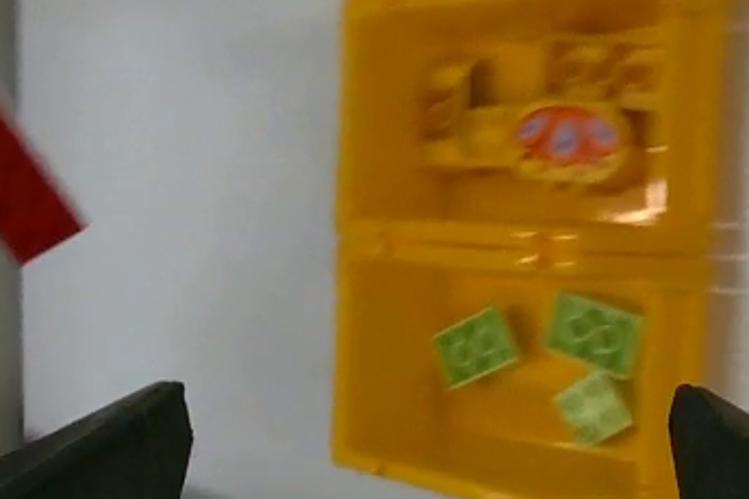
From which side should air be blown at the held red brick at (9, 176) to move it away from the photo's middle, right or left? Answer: right
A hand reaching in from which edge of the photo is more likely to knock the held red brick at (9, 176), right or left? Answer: left
